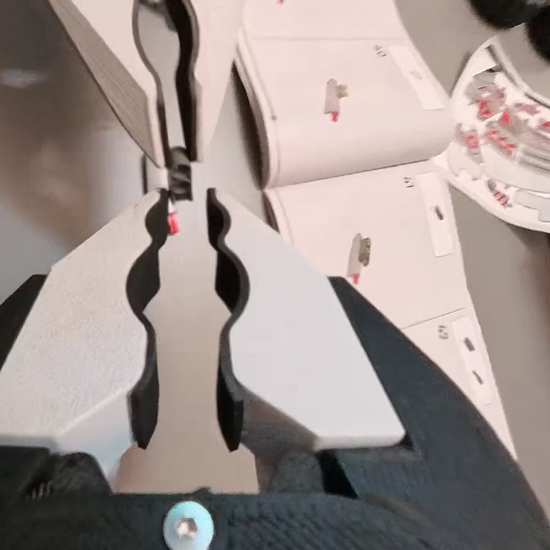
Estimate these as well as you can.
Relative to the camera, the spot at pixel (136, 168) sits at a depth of twenty-one centimetres.
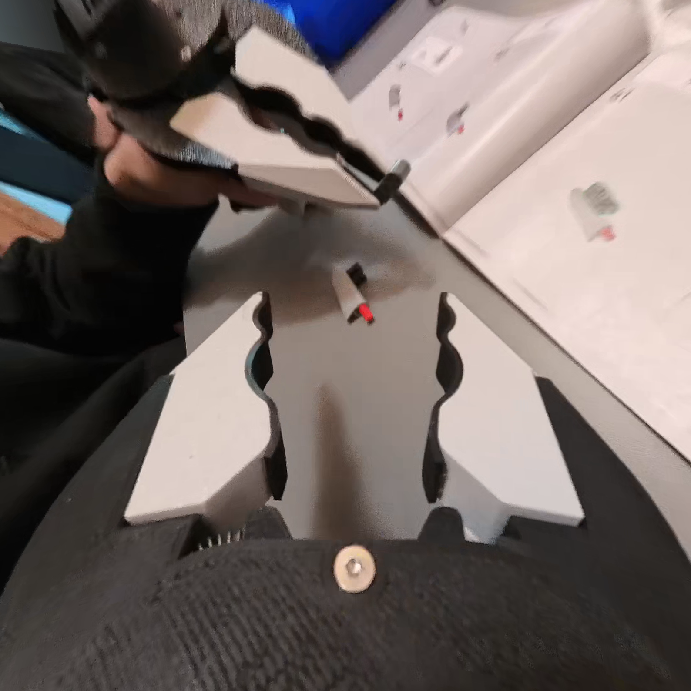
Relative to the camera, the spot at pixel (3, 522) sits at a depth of twenty-one centimetres.
